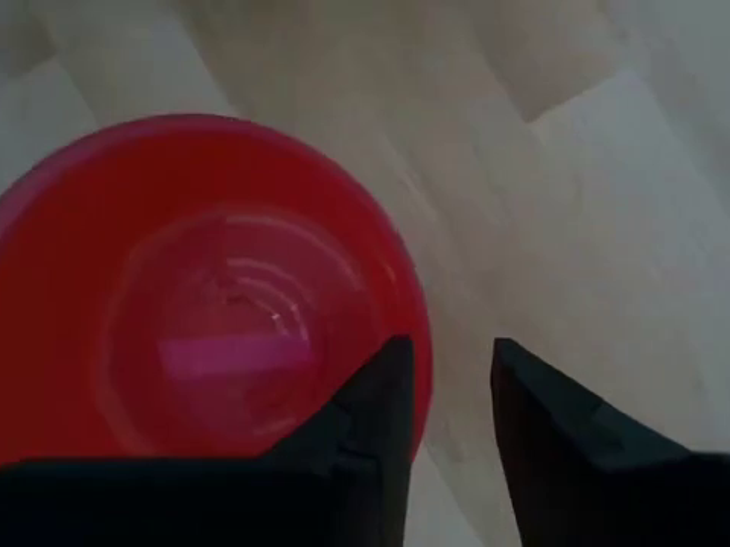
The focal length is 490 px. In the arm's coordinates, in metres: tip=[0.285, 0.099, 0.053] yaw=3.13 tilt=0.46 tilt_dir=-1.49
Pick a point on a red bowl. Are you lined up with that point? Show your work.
Red bowl: at (181, 283)
Where the gripper would land: (441, 347)
Gap right in the picture ≈ -0.067 m
Gap up in the picture ≈ 0.017 m
Picture right, in the arm's axes = (cos(yaw), sin(yaw)) = (cos(3.13), sin(3.13)) = (-1.000, 0.012)
Picture up, in the arm's axes = (-sin(yaw), cos(yaw)) = (-0.012, -1.000)
Move = gap right · picture right + gap up · picture up = -0.067 · (-1.000, 0.012) + 0.017 · (-0.012, -1.000) = (0.067, -0.018) m
New position = tip + move = (0.285, 0.099) + (0.067, -0.018) = (0.352, 0.081) m
Length of the move = √(0.067² + (-0.018)²) = 0.069 m
Lined up (within 0.02 m)? 0.069 ≥ 0.02, so no
